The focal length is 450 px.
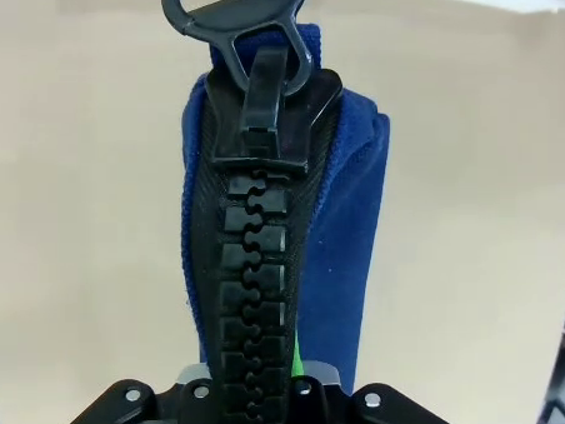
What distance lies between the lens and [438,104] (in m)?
0.36

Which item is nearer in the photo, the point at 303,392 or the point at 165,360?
the point at 303,392

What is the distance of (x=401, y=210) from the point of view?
0.38 metres

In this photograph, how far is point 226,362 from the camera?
0.285 ft

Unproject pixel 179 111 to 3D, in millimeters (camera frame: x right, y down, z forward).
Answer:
(-79, -77, 338)

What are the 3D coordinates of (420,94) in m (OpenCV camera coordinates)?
(0.116, -0.097, 0.360)

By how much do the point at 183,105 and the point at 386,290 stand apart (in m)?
0.23

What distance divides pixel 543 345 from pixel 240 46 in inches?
18.60

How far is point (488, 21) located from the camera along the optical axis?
35.7 cm

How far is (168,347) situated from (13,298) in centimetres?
14.5

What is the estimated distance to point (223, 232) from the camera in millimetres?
88

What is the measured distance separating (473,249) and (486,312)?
2.69 inches

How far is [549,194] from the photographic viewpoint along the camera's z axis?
1.288 ft

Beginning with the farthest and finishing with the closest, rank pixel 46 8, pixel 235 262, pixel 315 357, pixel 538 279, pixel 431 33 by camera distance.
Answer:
1. pixel 538 279
2. pixel 431 33
3. pixel 46 8
4. pixel 315 357
5. pixel 235 262

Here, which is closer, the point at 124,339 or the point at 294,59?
the point at 294,59

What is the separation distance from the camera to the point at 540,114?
0.38 meters

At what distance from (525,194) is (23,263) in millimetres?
456

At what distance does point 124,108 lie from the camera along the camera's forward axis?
332 mm

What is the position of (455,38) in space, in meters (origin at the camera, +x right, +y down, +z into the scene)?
(0.151, -0.149, 0.356)

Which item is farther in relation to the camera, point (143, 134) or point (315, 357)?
point (143, 134)

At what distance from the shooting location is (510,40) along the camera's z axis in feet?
1.19

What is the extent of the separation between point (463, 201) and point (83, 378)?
14.73 inches

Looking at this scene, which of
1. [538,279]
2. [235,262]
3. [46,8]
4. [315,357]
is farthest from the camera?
[538,279]
